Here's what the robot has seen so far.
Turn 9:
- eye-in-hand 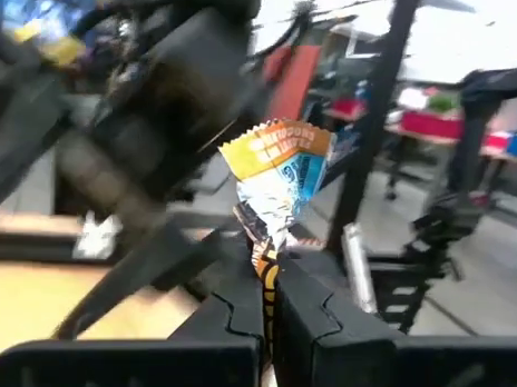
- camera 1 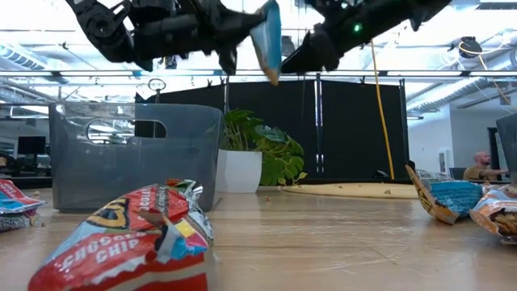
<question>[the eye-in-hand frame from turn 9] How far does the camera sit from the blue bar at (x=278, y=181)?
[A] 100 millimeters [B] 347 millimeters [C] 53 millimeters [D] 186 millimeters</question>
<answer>A</answer>
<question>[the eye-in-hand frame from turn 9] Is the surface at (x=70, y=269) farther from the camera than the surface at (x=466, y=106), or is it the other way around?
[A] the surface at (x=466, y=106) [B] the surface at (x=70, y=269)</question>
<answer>A</answer>
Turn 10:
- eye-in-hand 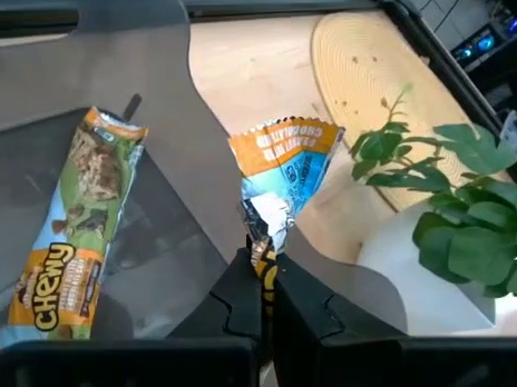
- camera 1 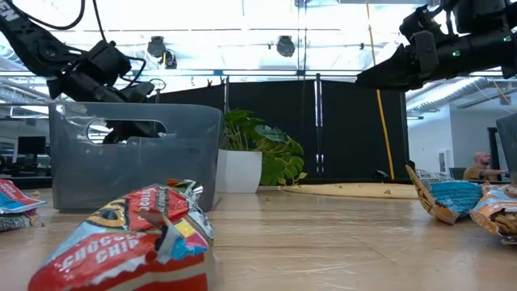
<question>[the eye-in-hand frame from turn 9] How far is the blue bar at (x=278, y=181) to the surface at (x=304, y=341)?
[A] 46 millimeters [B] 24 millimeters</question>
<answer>A</answer>
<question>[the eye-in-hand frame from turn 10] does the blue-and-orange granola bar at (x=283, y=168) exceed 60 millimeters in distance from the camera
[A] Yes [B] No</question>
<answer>A</answer>
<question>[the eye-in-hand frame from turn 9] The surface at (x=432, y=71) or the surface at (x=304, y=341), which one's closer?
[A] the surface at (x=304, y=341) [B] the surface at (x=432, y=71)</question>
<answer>A</answer>
